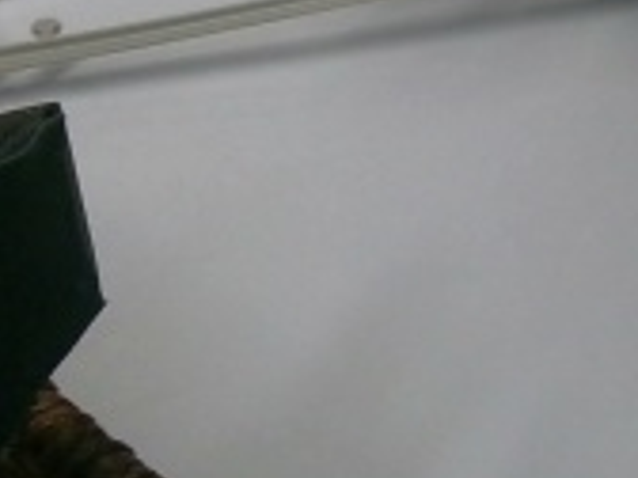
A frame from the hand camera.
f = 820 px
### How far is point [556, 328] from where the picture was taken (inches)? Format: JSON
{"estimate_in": 9.8}

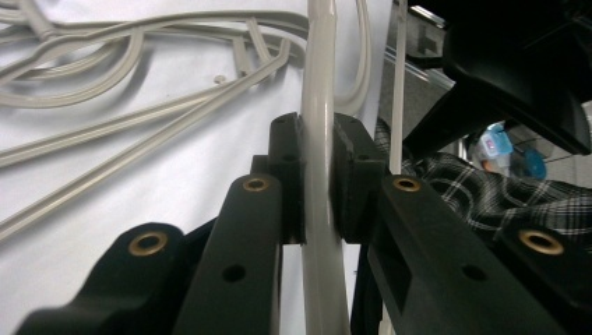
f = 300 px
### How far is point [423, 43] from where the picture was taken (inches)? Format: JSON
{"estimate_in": 56.8}

